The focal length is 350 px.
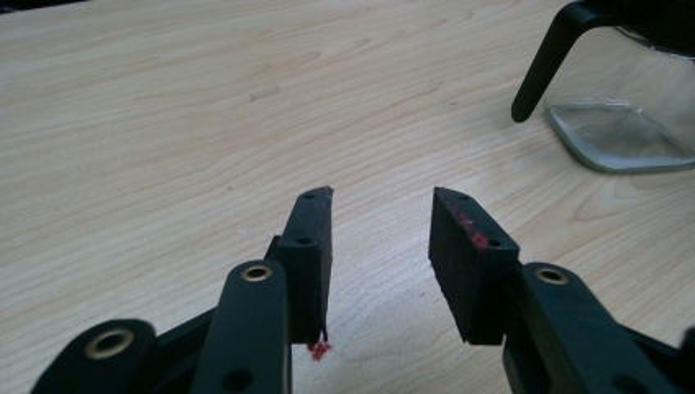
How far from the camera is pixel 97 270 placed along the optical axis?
0.154 metres

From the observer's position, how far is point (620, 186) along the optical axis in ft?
0.606

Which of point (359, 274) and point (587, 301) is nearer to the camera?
point (587, 301)

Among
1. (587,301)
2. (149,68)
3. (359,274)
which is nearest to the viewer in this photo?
(587,301)

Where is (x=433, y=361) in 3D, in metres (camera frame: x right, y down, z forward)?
(0.031, 0.059, 0.127)

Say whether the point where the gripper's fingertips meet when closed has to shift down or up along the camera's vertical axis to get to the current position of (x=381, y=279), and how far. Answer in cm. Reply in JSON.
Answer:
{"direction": "down", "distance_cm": 2.9}

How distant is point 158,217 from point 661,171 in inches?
10.53

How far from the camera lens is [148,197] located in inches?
7.23

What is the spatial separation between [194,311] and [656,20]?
0.743 feet

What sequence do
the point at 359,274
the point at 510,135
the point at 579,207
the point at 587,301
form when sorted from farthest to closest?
the point at 510,135 > the point at 579,207 > the point at 359,274 > the point at 587,301

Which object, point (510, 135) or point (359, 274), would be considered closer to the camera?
point (359, 274)

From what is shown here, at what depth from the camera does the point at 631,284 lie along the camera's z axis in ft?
0.480

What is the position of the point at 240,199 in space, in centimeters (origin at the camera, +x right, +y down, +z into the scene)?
(-5.6, 0.0, 18.2)

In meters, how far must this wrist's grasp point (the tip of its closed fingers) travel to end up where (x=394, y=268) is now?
0.049

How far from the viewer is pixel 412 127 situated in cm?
22.1

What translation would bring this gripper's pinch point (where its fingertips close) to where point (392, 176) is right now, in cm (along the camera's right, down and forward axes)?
(1.4, -1.8, 8.0)

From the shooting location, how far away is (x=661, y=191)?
0.182 m

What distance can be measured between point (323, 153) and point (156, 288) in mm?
109

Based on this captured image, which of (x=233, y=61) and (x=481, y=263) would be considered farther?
(x=233, y=61)

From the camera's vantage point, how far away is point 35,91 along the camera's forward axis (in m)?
0.257

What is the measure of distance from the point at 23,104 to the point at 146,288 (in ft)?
0.658

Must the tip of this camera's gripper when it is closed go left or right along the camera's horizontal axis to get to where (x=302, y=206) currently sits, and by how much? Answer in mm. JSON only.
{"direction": "left", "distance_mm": 21}

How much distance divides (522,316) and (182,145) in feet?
0.673

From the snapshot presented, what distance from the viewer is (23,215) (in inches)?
6.94

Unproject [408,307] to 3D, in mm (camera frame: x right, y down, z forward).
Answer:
(24, 43, 141)

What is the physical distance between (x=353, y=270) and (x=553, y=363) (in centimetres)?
10.5

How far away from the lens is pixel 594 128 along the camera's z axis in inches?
8.36
